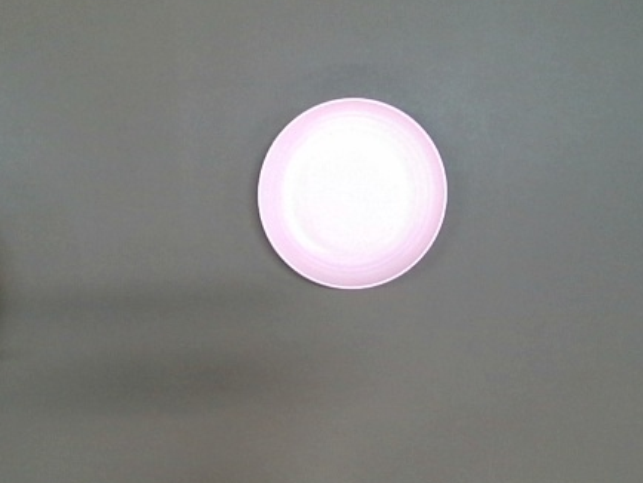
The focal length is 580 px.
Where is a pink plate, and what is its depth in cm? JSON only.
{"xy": [353, 184], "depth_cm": 60.8}
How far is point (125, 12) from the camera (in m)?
0.59
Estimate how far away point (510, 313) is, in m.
0.64
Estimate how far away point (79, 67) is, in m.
0.60
